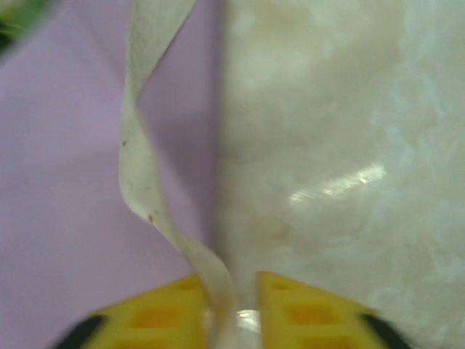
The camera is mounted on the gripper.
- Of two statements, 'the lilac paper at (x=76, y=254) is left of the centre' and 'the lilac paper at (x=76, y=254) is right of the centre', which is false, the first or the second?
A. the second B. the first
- A
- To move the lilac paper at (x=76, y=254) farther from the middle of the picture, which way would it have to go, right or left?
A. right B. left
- B
